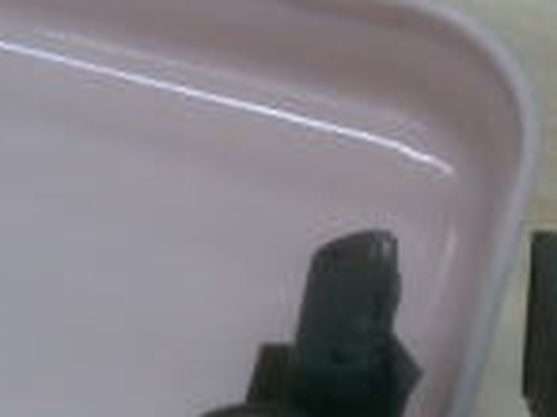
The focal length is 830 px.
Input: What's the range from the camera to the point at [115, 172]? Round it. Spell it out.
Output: twenty centimetres
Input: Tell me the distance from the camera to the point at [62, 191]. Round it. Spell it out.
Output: twenty centimetres
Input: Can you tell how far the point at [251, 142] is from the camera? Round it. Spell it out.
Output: twenty centimetres
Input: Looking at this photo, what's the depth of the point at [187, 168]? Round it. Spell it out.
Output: twenty centimetres
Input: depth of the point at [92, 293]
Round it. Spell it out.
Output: nineteen centimetres
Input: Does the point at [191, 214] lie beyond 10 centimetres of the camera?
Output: yes
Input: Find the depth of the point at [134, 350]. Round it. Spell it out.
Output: nineteen centimetres
